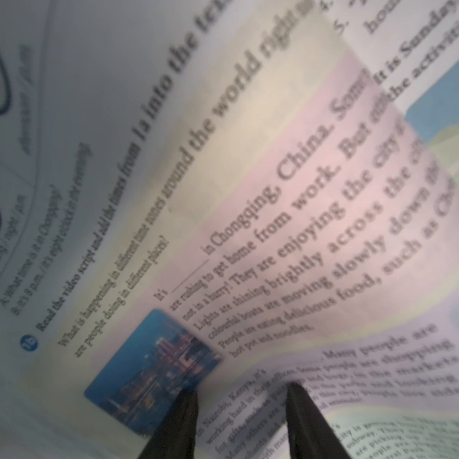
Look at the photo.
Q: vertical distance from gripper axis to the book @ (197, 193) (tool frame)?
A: up by 2.7 inches
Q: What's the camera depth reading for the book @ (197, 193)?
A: 2.5 inches
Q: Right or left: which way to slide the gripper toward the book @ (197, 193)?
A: left
